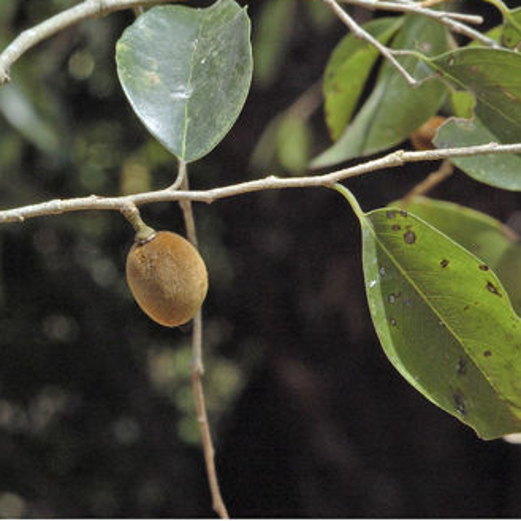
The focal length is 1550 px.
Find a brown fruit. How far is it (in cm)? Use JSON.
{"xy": [167, 277], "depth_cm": 41.9}
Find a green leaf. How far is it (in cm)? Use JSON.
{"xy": [450, 325], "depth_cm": 42.5}
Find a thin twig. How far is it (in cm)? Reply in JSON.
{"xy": [224, 190], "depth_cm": 39.0}
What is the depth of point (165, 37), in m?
0.454
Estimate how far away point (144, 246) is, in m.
0.429
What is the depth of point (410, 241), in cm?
42.7
